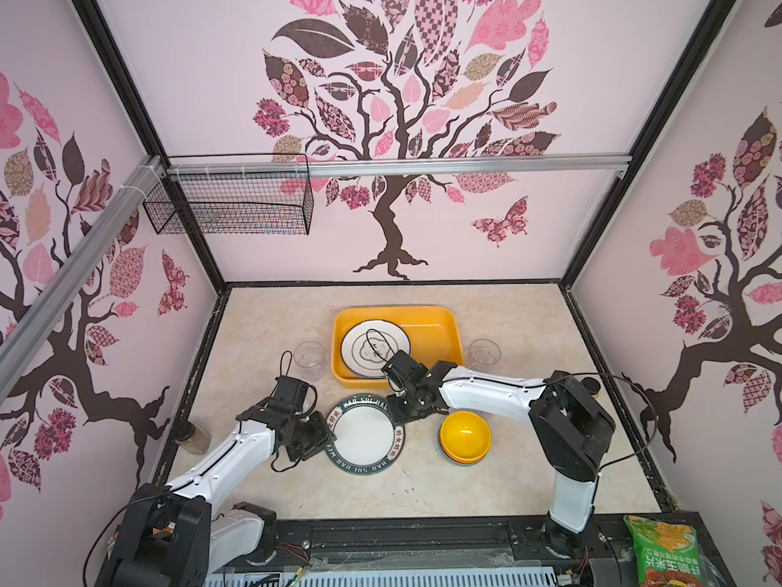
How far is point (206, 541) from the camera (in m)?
0.444
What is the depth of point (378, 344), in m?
1.059
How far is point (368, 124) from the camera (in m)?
0.882
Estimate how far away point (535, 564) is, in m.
0.741
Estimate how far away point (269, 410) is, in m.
0.656
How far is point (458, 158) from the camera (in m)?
0.949
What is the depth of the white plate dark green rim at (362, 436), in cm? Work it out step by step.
Physical span ≈ 19.8 cm
Opposite edges: (342, 401), (383, 472)
Apparent span = √((383 − 342)² + (472 − 401)²) = 82 px
Focal length ≈ 370 px
Depth = focal length × physical span ÷ apparent span = 370 × 19.8 ÷ 82 = 89.3 cm
